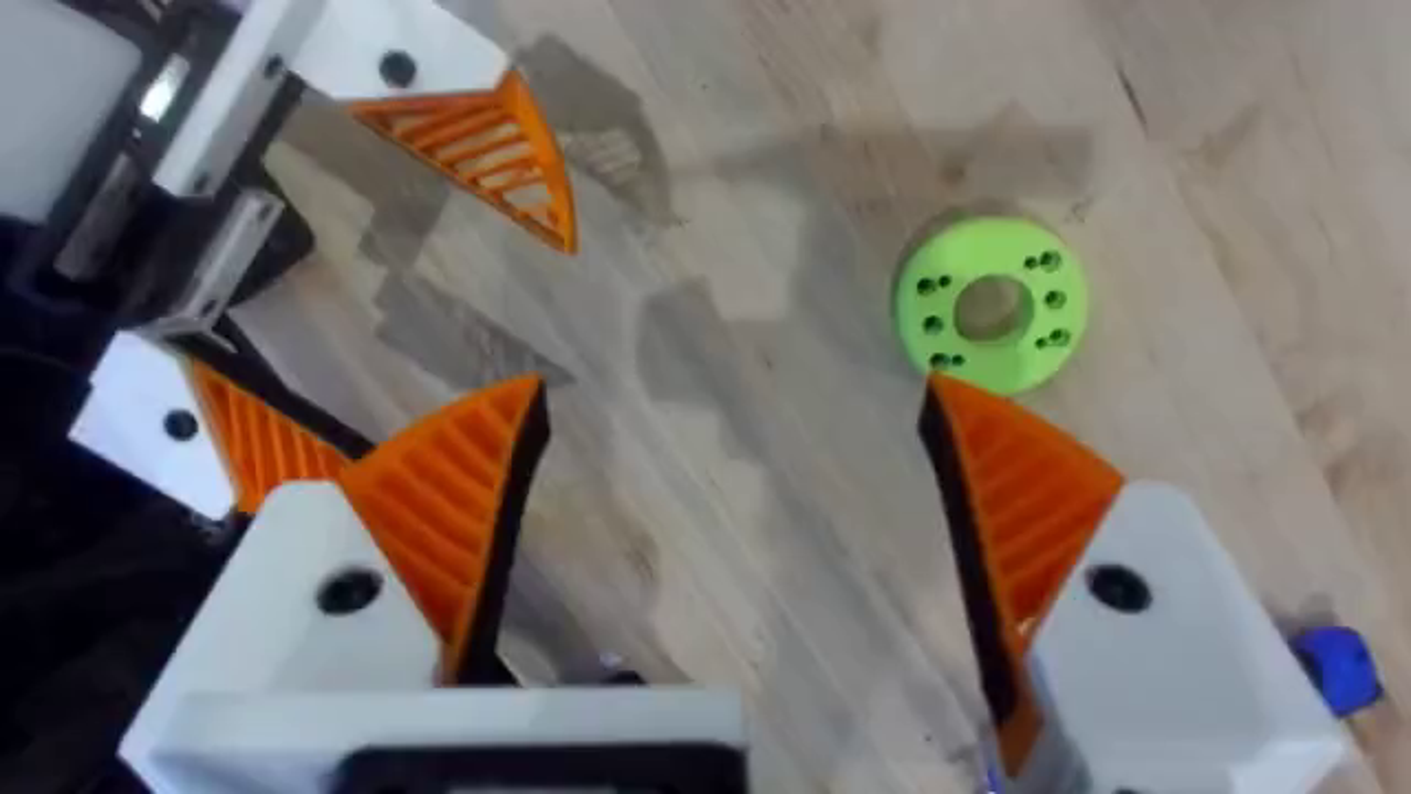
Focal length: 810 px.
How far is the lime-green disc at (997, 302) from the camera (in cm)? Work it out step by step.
Real size ≈ 9.0 cm
Opposite edges: (901, 274), (1083, 328)
Size in pixels = sqrt((1083 - 901)^2 + (328 - 274)^2) = 190 px
Depth = focal length * real size / size in pixels = 810 * 9.0 / 190 = 38.4 cm
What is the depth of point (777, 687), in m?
0.48
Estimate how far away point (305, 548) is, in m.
0.12
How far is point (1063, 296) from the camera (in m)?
0.38
